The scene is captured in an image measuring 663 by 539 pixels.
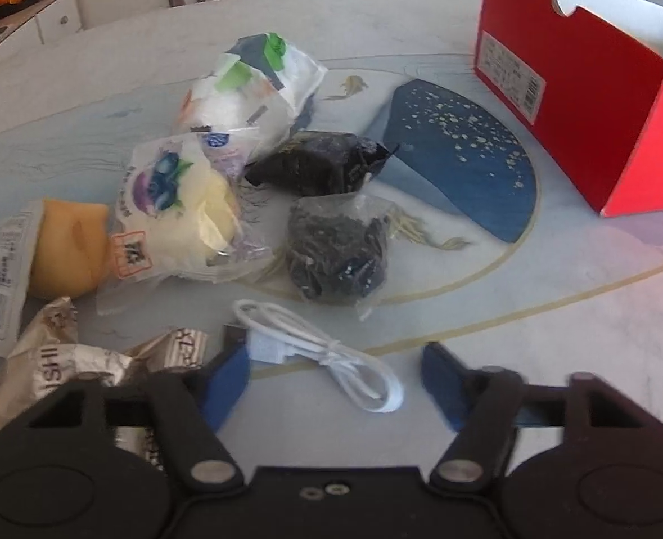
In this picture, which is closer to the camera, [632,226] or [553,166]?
[632,226]

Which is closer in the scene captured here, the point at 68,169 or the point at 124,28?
the point at 68,169

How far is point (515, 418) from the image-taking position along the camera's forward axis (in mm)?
73

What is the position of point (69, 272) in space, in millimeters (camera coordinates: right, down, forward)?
(-117, 2, 161)

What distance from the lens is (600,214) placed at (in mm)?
221

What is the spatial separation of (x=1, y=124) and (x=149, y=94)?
0.631ft

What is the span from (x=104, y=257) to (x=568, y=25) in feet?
0.988

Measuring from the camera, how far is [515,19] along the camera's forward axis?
25.9 cm

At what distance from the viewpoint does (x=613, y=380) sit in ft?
0.516

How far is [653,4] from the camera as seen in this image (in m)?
0.285

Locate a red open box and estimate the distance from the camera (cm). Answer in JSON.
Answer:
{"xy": [623, 111], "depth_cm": 18.0}

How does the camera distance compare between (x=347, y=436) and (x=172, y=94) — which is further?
(x=172, y=94)

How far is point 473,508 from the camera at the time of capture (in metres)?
0.049

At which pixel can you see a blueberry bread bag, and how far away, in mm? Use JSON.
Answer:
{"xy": [179, 206], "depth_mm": 175}

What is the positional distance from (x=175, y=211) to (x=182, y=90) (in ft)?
0.690

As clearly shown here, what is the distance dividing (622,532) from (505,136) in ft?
0.946

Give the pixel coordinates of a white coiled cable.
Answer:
[331, 355]

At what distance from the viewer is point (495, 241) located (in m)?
0.211

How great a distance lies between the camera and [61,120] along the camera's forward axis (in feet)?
1.022

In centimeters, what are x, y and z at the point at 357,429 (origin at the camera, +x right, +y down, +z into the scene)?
(1.0, 6.1, 15.2)
